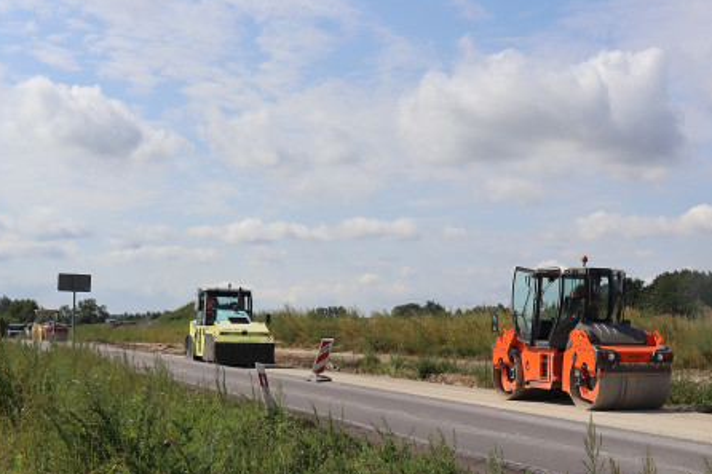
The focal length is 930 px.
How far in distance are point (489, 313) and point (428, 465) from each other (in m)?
26.1

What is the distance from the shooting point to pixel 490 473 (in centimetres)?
735

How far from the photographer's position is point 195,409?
11.7 m

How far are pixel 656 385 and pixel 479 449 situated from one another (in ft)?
20.9

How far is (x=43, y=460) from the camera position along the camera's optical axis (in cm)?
940

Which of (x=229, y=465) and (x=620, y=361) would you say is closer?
(x=229, y=465)

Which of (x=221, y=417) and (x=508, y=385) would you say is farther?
(x=508, y=385)

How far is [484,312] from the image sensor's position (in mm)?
34697

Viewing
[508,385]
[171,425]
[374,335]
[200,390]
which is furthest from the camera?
[374,335]

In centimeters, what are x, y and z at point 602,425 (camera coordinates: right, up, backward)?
(382, -293, -1408)

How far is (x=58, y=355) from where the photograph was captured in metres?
16.4

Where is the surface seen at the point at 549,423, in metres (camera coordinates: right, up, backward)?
(3.09, -2.99, -14.55)

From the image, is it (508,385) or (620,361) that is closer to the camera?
(620,361)

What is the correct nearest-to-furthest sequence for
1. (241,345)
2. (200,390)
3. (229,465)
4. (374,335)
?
(229,465) → (200,390) → (241,345) → (374,335)

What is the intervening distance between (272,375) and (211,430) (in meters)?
15.6

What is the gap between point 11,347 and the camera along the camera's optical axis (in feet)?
52.6

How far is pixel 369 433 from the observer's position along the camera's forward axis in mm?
12547

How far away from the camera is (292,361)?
34313 millimetres

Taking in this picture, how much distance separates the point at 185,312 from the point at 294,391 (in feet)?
154

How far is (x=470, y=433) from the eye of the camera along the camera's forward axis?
528 inches

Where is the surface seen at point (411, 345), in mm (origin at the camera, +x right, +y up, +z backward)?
(2109, -4138, -34920)

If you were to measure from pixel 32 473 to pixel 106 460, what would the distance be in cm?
80

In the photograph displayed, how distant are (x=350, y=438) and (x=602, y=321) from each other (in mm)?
9332
